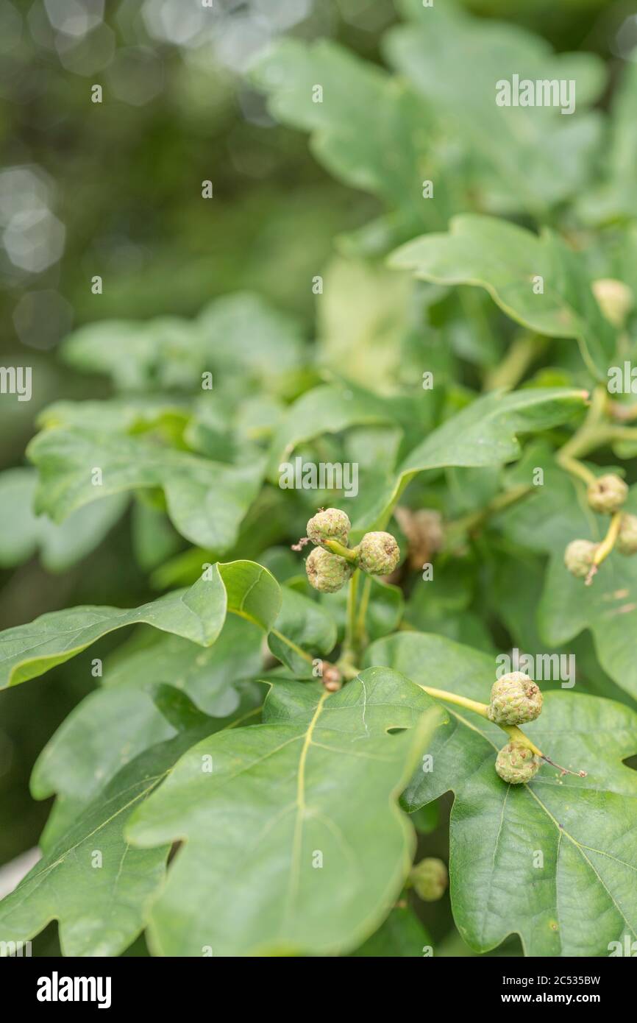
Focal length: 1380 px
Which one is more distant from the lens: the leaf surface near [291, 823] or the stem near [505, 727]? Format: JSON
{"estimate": "stem"}

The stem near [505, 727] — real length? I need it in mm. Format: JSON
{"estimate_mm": 48}

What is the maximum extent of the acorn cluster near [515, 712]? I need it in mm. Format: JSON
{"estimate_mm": 21}

